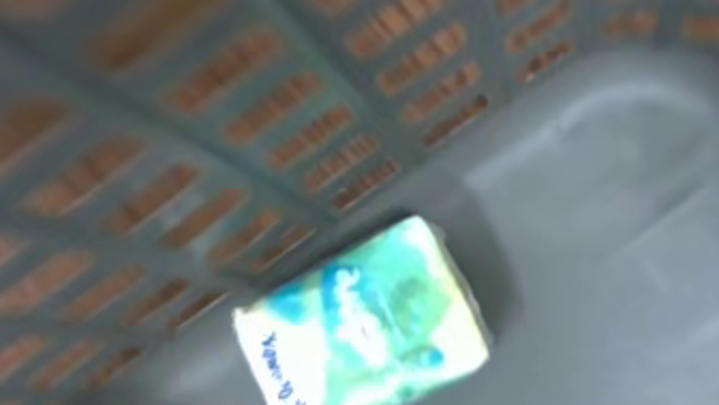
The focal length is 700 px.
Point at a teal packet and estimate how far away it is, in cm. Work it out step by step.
Pixel: (364, 333)
Opposite edges: (259, 385), (464, 283)
Size in pixels = √((464 − 259)² + (385 − 283)²) = 229 px
True size ≈ 7.6 cm
Depth = focal length × true size / size in pixels = 700 × 7.6 / 229 = 23.2 cm
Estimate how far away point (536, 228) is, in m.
0.245
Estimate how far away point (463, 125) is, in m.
0.229
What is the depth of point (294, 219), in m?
0.219
